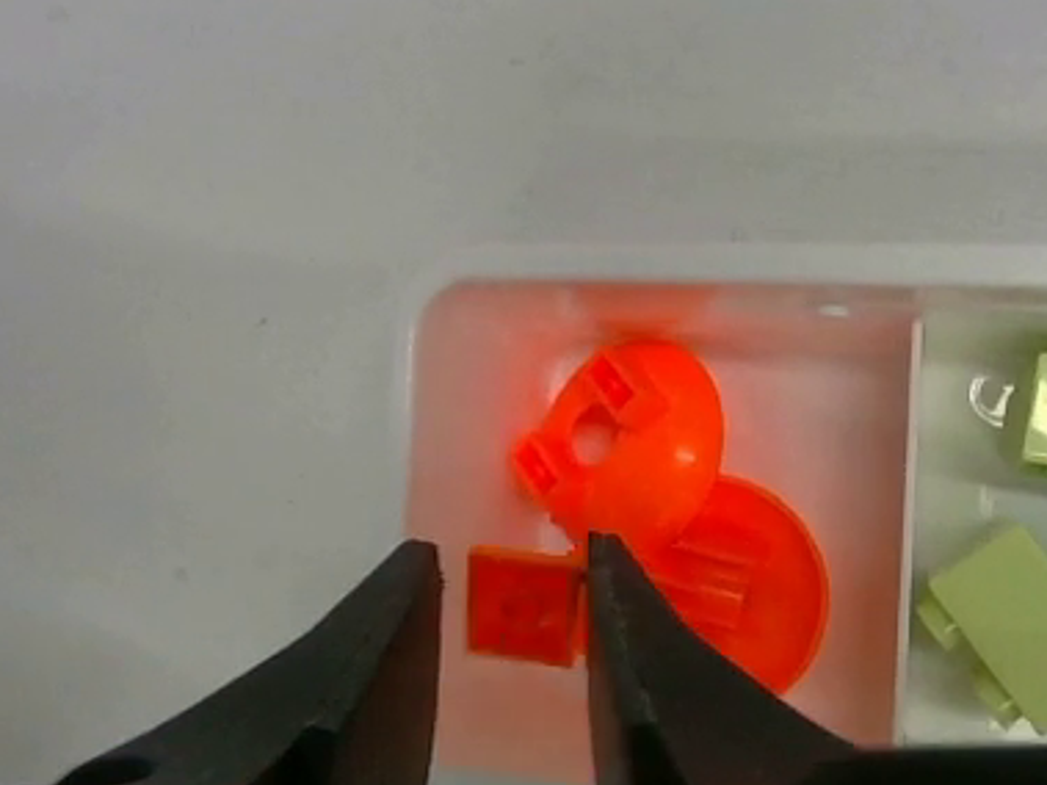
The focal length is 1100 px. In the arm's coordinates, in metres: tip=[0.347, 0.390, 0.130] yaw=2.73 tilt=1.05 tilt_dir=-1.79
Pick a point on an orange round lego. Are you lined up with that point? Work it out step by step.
Orange round lego: pixel (620, 460)
Going straight down, the gripper lands at: (671, 568)
Offset right in the picture: about -0.003 m
Offset up in the picture: about 0.022 m
Picture right, in the arm's axes = (cos(yaw), sin(yaw)) = (cos(2.73), sin(2.73)) = (-0.916, 0.400)
Picture up, in the arm's axes = (-sin(yaw), cos(yaw)) = (-0.400, -0.916)
Move = offset right * picture right + offset up * picture up = -0.003 * (-0.916, 0.400) + 0.022 * (-0.400, -0.916) = (-0.006, -0.021) m
New position = tip + move = (0.347, 0.390) + (-0.006, -0.021) = (0.341, 0.369) m
Distance to move = sqrt((-0.006)^2 + (-0.021)^2) = 0.022 m
Lined up (within 0.02 m)? 0.022 >= 0.02, so no
